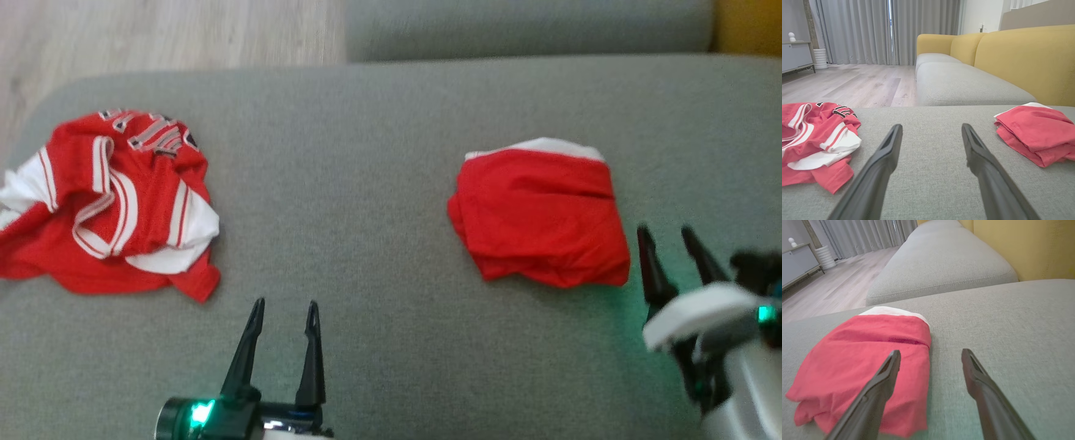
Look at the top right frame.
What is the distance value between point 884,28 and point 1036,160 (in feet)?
12.337

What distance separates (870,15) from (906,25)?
0.759 m

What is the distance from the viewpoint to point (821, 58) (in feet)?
8.994

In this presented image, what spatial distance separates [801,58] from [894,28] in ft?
6.248

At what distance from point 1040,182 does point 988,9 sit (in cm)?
234.9

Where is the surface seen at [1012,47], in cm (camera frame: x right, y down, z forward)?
(56.2, -41.4, 98.8)

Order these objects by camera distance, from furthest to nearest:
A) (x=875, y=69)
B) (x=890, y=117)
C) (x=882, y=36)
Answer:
(x=882, y=36) > (x=875, y=69) > (x=890, y=117)

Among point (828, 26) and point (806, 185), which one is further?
point (828, 26)

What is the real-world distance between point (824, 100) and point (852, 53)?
2.416 metres

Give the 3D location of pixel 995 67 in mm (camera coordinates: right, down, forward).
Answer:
(537, -340, 1200)

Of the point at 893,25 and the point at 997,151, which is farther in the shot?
the point at 893,25

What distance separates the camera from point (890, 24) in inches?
129.55

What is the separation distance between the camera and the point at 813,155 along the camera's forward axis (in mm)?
210

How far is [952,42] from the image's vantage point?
2.651 m

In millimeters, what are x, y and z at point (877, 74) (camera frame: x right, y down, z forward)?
(-860, -602, 2568)

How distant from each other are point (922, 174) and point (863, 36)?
3.810 meters

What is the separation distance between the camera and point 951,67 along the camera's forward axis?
120.5cm

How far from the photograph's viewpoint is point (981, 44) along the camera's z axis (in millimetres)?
1480

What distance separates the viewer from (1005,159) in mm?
243

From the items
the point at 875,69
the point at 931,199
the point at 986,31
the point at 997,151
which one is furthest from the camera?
the point at 875,69

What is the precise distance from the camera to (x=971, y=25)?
2.575 m

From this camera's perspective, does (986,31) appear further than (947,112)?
Yes

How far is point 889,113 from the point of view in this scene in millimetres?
403
